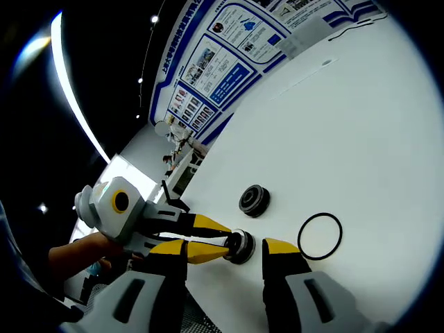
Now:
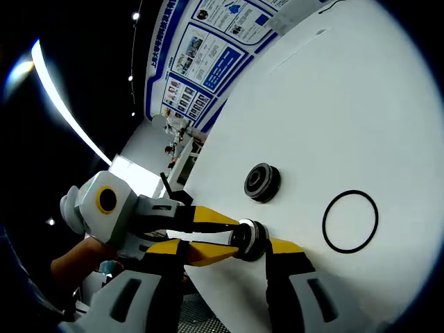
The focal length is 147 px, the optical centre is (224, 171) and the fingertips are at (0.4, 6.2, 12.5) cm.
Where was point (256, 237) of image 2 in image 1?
[244, 244]
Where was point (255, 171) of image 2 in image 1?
[249, 190]
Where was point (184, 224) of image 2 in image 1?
[184, 228]
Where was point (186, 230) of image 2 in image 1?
[186, 234]
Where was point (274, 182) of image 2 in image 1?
[264, 201]
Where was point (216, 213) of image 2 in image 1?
[212, 221]
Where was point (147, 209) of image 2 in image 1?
[153, 213]
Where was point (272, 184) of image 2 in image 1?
[262, 203]
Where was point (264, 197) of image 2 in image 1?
[255, 213]
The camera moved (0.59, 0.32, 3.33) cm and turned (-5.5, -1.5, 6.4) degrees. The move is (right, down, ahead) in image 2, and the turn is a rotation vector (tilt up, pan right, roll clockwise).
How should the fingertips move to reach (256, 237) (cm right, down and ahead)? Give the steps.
In image 1: (244, 244)
Lens distortion: small
Without the rotation = (244, 244) rotated by (5.5, 1.5, -6.4) degrees = (254, 225)
Shift in y = 225 - 237 = -12 px
Pixels from centre = 225 - 171 = 54 px
Depth = (focal length * move down - pixels from centre * move ahead) / shift = (147 * 0.32 - 54 * 3.33) / (-12) = (47.04 - 179.82) / (-12) = -132.78 / (-12) = 11.1 cm
Right of the camera: about 2.6 cm
Down from the camera: about 5.5 cm
Offset = (right, down, depth) - fingertips = (2.6, 5.5, 11.1) - (0.4, 6.2, 12.5) = (2.2, -0.7, -1.4) cm
Between the fingers? maybe
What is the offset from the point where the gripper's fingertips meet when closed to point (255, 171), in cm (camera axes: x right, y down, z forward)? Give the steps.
In image 1: (249, 190)
Lens distortion: small
Without the rotation = (249, 190) rotated by (5.5, 1.5, -6.4) degrees = (254, 173)
Shift in y = 173 - 171 = 2 px, too small to triangulate
Depth: about 16.5 cm
Right of the camera = (x - centre x) * depth / focal length = (255 - 224) * 16.5 / 147 = 3.5 cm
Down from the camera = (y - centre y) * depth / focal length = (171 - 171) * 16.5 / 147 = 0.0 cm
Offset = (right, down, depth) - fingertips = (3.5, 0.0, 16.5) - (0.4, 6.2, 12.5) = (3.1, -6.2, 4.0) cm
Between the fingers? no
